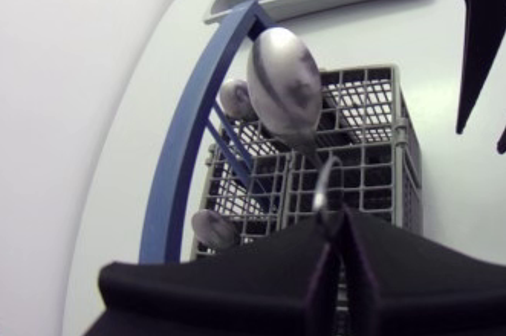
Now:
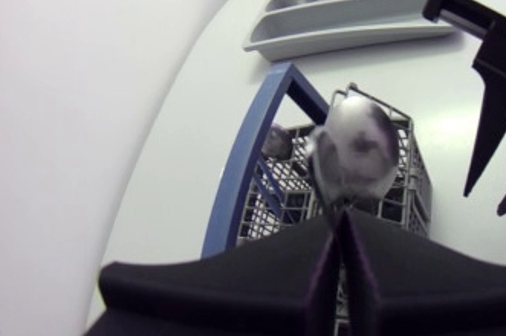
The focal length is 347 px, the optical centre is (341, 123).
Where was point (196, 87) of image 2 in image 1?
[158, 70]
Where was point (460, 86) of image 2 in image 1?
[437, 41]
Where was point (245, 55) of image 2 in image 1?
[206, 29]
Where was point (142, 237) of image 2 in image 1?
[111, 231]
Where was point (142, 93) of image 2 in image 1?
[104, 82]
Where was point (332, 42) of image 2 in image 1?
[296, 6]
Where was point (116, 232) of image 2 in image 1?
[85, 230]
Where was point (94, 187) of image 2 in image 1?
[58, 183]
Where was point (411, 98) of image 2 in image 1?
[384, 54]
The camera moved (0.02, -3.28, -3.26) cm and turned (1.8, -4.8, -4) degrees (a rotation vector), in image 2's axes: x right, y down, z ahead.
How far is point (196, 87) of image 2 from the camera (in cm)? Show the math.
In image 1: (158, 70)
Lens distortion: too large to triangulate
Depth by eye ≈ 67.0 cm
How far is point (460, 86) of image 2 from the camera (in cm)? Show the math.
In image 1: (437, 41)
Lens distortion: too large to triangulate
Depth by eye ≈ 42.4 cm
